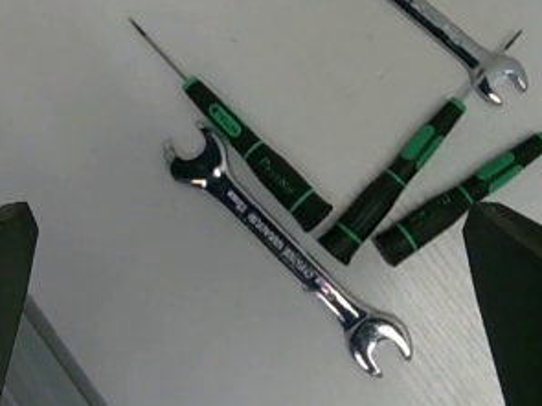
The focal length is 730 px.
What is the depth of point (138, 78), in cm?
37.9
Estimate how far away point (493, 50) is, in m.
0.366
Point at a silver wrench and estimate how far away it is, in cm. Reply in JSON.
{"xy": [368, 326], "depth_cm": 34.3}
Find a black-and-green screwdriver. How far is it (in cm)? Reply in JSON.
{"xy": [397, 243], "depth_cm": 34.1}
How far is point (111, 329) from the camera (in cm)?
35.5
